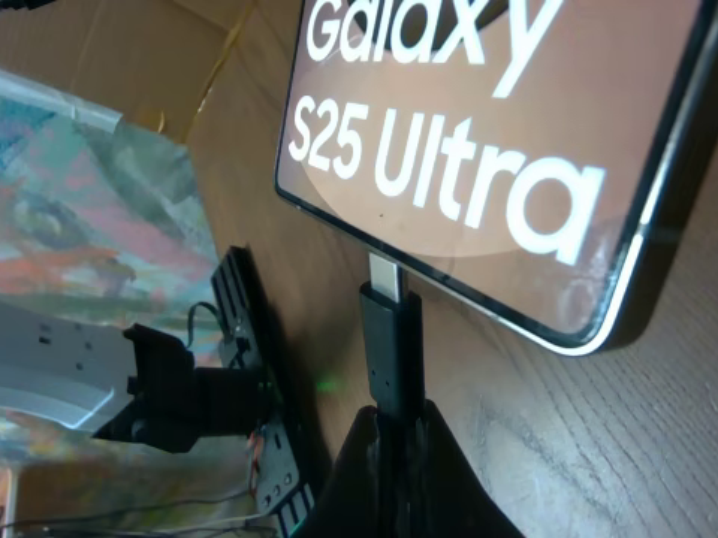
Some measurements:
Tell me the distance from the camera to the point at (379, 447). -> about 7.8 cm
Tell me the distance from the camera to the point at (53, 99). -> about 74.6 cm
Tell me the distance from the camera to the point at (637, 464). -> about 24.2 cm
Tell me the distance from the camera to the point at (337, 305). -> about 45.4 cm
